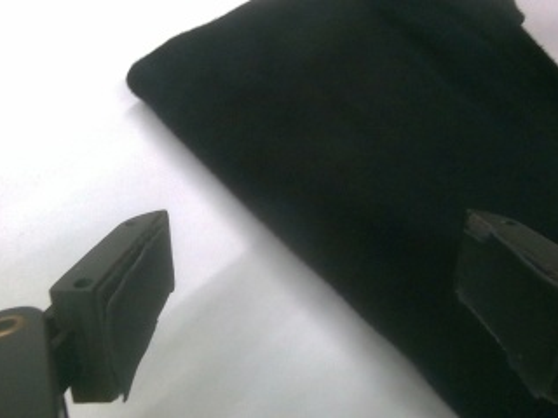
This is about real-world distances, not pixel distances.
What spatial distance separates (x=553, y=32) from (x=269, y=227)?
22.5cm

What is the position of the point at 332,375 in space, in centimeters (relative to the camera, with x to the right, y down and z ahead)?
(1.8, 5.8, 13.1)

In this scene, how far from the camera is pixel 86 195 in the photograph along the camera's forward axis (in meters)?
0.149

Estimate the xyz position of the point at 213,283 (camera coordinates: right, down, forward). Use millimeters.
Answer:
(-24, 27, 140)

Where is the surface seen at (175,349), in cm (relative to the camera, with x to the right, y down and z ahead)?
(-3.5, 4.8, 12.9)

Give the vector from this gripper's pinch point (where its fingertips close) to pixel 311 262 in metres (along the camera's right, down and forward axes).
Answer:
(0.004, 0.013, 0.033)

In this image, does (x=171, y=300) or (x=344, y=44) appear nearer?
(x=171, y=300)

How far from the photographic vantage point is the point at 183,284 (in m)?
0.138

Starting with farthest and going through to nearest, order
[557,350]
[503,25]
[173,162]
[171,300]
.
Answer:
[503,25] > [173,162] > [171,300] > [557,350]

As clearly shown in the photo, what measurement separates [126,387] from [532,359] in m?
0.076

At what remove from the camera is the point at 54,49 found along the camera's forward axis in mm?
180

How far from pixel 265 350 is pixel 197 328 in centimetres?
2.5

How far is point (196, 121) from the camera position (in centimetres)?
16.6

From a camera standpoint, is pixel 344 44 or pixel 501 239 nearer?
pixel 501 239

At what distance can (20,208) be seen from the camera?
0.144 metres

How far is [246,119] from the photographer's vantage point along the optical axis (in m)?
0.165

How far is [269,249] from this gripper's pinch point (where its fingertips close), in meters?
0.038

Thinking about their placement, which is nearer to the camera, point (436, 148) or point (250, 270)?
point (250, 270)

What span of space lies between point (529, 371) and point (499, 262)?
0.021 metres

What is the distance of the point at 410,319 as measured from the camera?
135 millimetres

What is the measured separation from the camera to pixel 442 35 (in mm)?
193

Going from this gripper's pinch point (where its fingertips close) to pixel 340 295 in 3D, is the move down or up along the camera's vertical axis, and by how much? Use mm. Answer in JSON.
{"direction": "down", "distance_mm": 25}

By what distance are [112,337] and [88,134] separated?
0.402 ft

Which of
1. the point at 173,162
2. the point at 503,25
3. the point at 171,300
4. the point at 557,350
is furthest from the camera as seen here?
the point at 503,25

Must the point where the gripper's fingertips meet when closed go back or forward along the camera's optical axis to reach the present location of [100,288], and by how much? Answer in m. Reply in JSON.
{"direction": "back", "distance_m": 0.051}

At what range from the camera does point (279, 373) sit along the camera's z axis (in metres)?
0.129

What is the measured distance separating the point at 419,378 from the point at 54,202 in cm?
15.1
